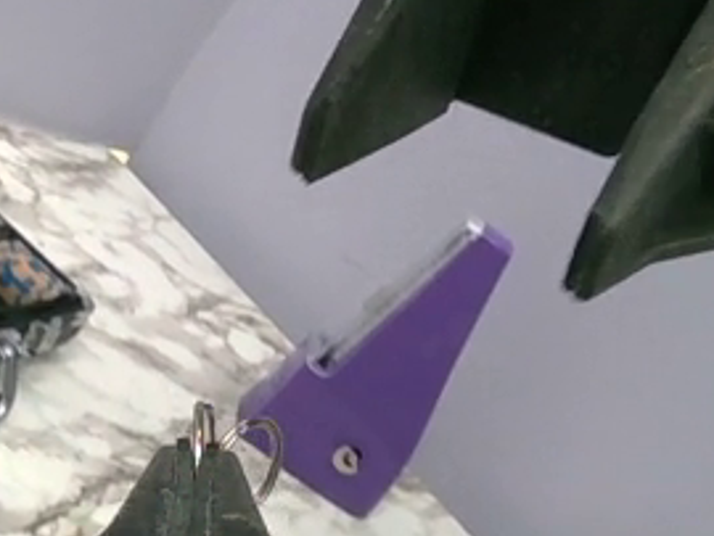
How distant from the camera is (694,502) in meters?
0.772

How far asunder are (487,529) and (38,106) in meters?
0.522

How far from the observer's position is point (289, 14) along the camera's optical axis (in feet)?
3.118

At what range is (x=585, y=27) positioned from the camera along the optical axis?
0.225m

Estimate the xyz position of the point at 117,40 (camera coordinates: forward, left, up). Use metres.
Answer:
(0.907, 0.211, 0.199)

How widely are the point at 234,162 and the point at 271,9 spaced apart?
142 mm

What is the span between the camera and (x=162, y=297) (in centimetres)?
77.5

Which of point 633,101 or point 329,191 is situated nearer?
point 633,101

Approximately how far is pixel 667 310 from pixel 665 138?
65.6 cm

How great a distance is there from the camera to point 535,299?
2.736 ft

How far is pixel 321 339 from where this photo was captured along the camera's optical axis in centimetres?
69.9

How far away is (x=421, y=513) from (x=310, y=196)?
0.309 m

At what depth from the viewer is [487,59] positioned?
0.774ft

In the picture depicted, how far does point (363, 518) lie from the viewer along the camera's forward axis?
0.693 meters

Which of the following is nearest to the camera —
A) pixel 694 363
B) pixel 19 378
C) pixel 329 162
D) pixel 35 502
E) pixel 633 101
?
pixel 329 162

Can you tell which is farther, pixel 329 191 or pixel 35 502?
pixel 329 191

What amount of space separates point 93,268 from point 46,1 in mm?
236

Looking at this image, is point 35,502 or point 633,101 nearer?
point 633,101

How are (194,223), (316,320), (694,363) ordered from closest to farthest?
(694,363)
(316,320)
(194,223)

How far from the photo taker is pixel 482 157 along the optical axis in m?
0.860

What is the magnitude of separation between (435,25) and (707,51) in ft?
0.173

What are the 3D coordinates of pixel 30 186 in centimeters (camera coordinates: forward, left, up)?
(78.2, 25.1, 6.3)

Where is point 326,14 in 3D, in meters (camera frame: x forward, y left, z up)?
(0.933, 0.029, 0.222)
